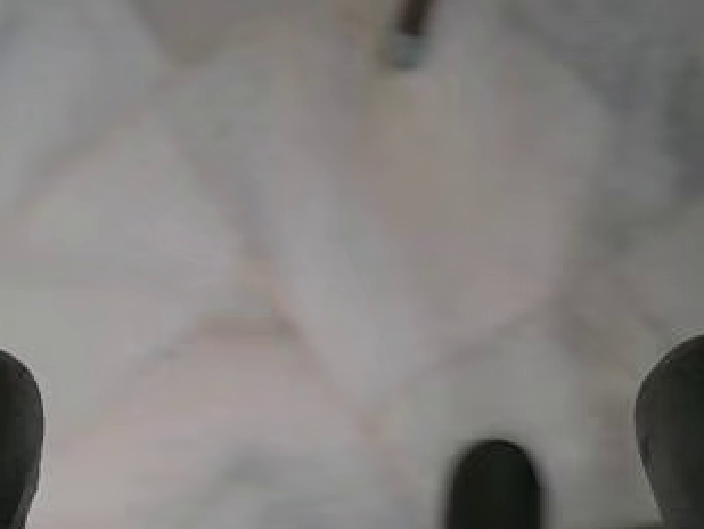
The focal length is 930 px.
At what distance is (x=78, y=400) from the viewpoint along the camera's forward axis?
1.985 feet

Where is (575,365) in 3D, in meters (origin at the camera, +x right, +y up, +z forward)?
(0.149, -0.069, 0.626)

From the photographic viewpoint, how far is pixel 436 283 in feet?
2.053

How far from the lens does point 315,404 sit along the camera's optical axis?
0.613 m

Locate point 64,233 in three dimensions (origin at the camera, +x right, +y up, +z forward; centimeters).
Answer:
(-19.6, 2.1, 61.7)

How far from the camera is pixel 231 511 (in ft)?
1.975

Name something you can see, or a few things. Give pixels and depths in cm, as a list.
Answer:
- pale tiled floor [226, 251]: 62.0 cm

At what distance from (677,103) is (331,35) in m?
0.238

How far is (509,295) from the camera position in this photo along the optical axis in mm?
627

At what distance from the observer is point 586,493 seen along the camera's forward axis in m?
0.617

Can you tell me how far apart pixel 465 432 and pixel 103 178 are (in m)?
0.299

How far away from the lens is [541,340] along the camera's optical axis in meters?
0.626

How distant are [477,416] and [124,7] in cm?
36.7

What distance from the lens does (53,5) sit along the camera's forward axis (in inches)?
24.82

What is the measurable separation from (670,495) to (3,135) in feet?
1.974
